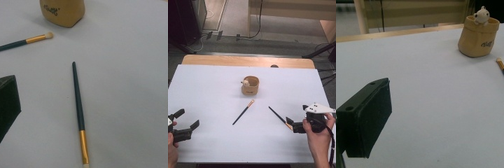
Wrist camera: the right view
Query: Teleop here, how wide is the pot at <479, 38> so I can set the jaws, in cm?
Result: About 7.4 centimetres.
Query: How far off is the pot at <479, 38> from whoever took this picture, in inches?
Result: About 12.8 inches.
